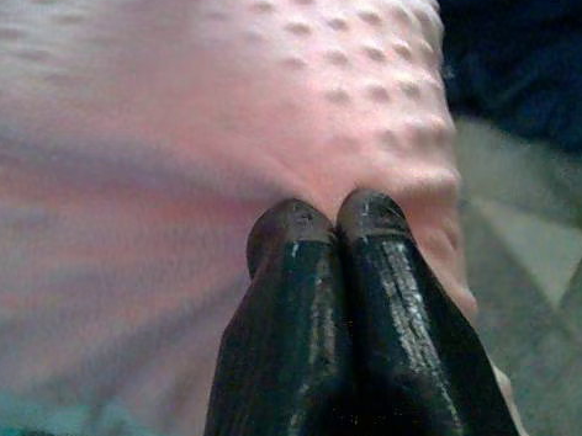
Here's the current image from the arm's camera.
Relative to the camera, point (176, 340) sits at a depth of 11.1 centimeters.
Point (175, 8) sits 19.3 centimeters from the camera.
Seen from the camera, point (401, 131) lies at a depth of 14.2 centimeters.
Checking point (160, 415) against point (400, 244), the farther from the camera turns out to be point (160, 415).
